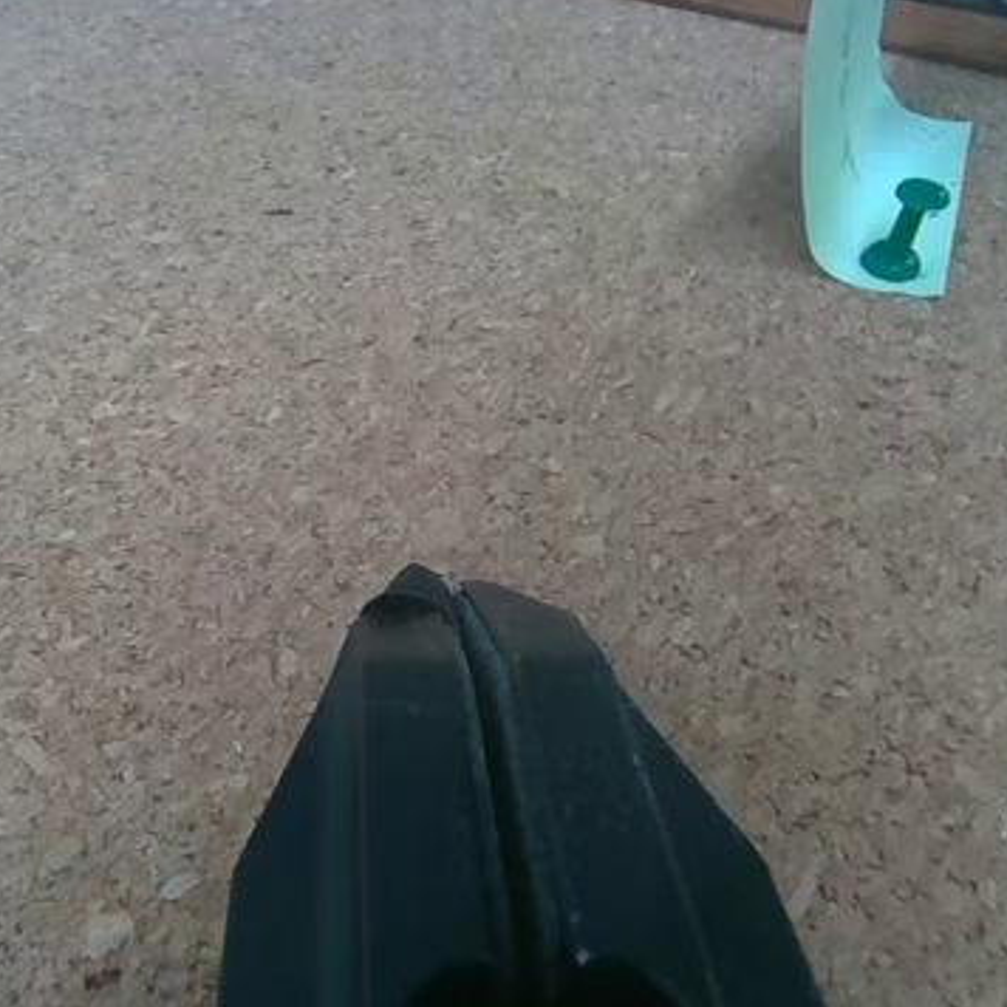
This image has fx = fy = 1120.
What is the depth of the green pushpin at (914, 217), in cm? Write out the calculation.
Physical size ~ 1.4 cm
Edge pixels: (884, 278), (932, 182)
Apparent size = sqrt((932 - 884)**2 + (278 - 182)**2) = 107 px
Depth = focal length * physical size / apparent size = 1120 * 1.4 / 107 = 14.7 cm
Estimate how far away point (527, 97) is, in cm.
19.4
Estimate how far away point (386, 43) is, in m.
0.214
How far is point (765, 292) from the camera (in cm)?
15.0
